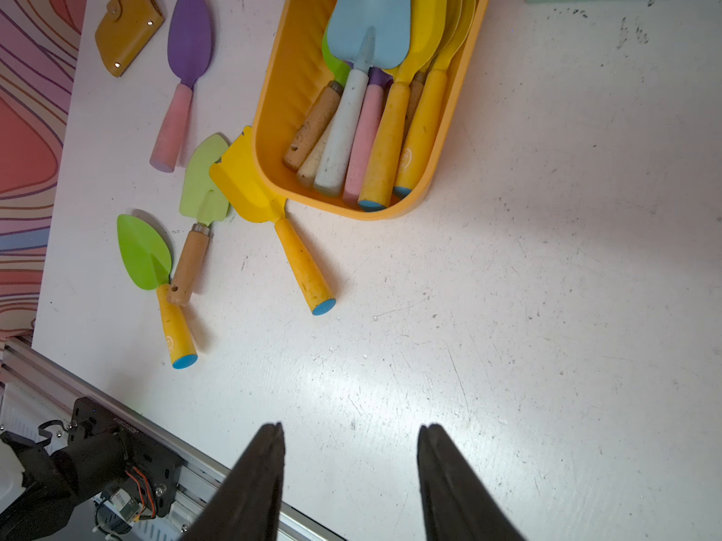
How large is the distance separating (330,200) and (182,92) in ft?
0.871

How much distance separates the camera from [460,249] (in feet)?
0.894

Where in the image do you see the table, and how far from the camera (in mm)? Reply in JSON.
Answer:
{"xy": [548, 281], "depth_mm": 250}

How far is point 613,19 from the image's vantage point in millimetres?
242

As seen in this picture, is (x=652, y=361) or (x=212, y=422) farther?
(x=212, y=422)

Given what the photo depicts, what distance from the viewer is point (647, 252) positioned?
230 mm

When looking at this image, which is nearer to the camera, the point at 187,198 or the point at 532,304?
the point at 532,304

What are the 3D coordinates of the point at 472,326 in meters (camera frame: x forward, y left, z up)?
(0.267, -0.097, -0.045)

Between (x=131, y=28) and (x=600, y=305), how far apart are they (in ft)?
2.004

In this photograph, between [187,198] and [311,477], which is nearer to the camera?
[311,477]

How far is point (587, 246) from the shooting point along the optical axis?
242 mm

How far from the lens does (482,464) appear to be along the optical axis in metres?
0.262

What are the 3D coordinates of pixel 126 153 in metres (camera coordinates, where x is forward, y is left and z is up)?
(0.418, 0.328, 0.153)

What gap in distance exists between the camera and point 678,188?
226mm

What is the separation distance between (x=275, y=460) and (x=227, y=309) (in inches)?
11.87

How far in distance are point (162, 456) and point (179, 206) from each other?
11.27 inches

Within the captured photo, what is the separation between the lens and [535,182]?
0.256m

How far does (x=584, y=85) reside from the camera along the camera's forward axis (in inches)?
9.71
